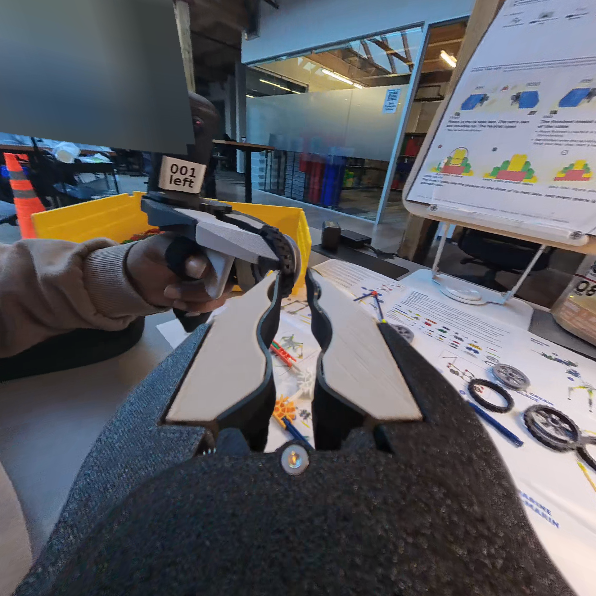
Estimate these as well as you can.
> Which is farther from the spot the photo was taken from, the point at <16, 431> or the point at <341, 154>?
the point at <341, 154>
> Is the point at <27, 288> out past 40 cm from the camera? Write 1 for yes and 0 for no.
0
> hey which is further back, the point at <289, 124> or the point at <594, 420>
the point at <289, 124>
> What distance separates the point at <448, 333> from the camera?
39.6 cm
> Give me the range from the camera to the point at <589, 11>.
37.1 cm
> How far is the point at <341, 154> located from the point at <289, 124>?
141.8 cm
